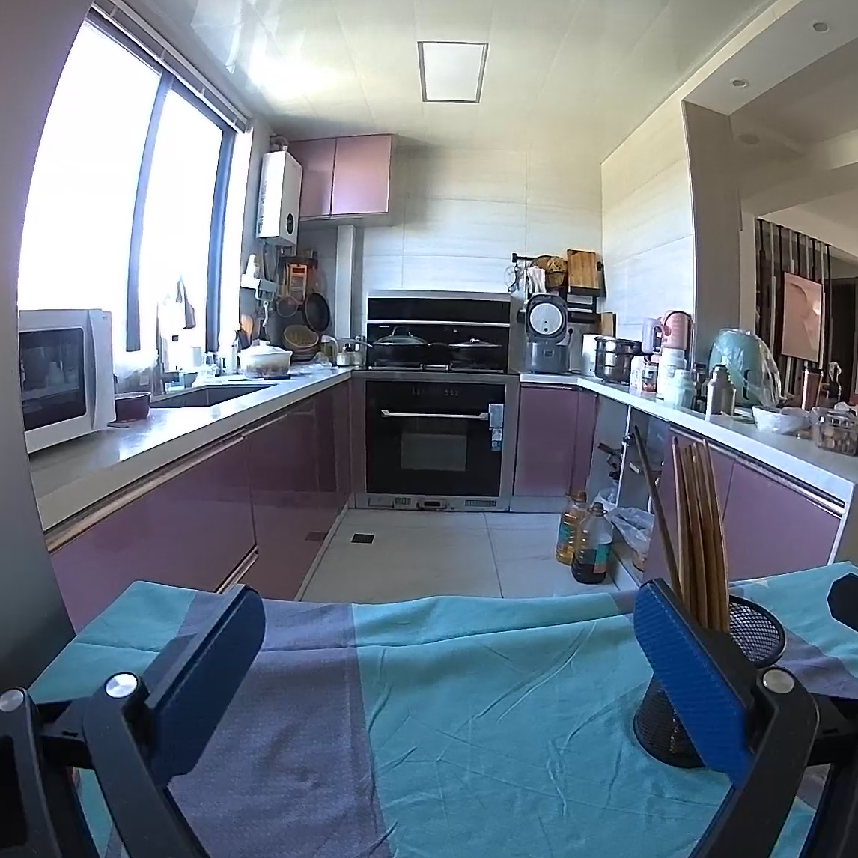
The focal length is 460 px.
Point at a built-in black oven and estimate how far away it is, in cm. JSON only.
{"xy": [436, 433], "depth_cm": 245.2}
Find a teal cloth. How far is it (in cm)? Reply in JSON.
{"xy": [532, 825], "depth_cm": 20.1}
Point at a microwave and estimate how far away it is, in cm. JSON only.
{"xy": [67, 372], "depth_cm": 59.7}
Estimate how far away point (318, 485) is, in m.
1.852
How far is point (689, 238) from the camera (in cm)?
161.5
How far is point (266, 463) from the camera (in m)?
1.220
